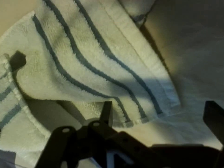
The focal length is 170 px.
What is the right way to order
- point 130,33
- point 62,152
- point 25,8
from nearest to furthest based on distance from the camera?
point 62,152
point 130,33
point 25,8

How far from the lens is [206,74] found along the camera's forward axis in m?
0.164

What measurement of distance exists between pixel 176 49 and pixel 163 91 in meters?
0.046

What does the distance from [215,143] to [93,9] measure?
0.206 metres

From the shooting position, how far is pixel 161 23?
0.532ft

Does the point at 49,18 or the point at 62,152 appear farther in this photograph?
the point at 49,18

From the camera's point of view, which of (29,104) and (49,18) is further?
(29,104)

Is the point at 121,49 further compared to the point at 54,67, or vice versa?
the point at 54,67

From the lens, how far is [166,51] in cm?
17.0

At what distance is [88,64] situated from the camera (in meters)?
0.177

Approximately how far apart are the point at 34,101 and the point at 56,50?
0.072 metres

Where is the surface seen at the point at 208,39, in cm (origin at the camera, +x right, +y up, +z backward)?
(9.0, 4.1, -15.2)

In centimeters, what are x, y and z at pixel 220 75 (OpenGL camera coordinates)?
(10.7, 0.8, -15.9)

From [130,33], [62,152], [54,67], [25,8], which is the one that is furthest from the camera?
[25,8]

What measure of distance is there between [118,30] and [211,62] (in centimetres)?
9.5

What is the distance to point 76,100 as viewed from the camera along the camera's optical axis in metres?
0.211

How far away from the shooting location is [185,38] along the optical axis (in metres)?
0.159

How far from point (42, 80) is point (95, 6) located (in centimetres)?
9.6

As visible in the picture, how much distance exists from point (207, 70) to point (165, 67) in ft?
0.135

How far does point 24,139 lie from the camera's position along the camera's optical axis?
0.656 ft

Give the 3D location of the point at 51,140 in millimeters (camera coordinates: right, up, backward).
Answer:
(-34, -32, -100)

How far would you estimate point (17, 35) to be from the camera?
22.3 cm

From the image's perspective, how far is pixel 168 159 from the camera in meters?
0.074
